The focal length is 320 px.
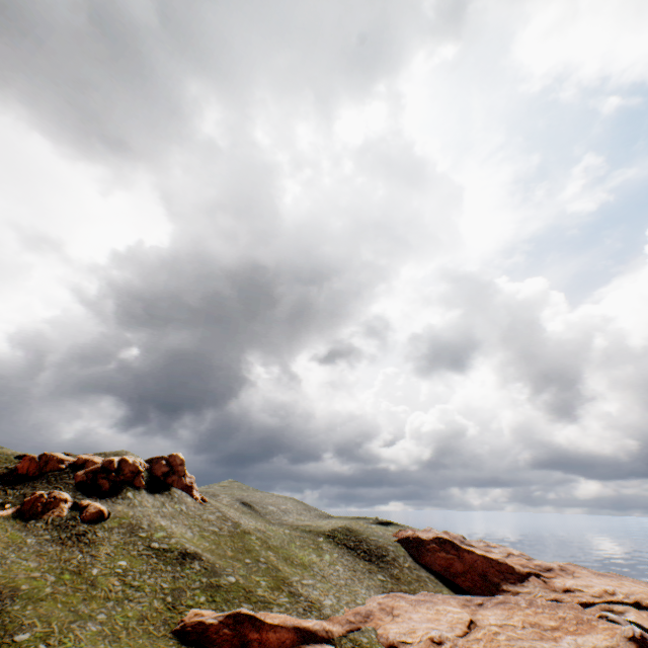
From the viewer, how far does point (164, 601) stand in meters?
38.6

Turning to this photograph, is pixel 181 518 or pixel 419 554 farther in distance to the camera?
pixel 419 554

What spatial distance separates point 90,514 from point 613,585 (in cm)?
9573

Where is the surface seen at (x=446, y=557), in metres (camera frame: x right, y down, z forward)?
(25.11, 48.04, 66.69)

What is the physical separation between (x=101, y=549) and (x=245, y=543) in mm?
22700

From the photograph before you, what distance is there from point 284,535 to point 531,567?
5213cm

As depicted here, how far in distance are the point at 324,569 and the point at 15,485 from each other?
178 feet

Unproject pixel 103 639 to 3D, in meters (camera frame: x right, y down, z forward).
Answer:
(-21.05, 30.15, 30.97)

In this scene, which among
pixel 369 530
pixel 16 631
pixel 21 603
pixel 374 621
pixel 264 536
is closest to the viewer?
pixel 16 631

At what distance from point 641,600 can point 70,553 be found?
87848mm

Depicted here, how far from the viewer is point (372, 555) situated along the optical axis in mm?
62875

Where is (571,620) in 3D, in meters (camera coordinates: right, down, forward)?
(34.69, 41.50, 45.41)

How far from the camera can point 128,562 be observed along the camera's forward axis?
43.2m

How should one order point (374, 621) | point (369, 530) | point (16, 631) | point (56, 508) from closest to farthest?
point (16, 631) < point (374, 621) < point (56, 508) < point (369, 530)

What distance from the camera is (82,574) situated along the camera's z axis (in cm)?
3897

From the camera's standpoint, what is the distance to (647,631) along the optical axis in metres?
43.2

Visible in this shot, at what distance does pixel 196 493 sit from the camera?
234 feet

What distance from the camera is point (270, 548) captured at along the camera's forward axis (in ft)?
192

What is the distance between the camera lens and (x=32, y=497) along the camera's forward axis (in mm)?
50125

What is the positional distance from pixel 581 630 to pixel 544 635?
18.1 ft

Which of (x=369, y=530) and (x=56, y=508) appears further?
(x=369, y=530)

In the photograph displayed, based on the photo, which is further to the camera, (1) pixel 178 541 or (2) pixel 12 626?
(1) pixel 178 541

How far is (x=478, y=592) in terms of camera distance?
2404 inches
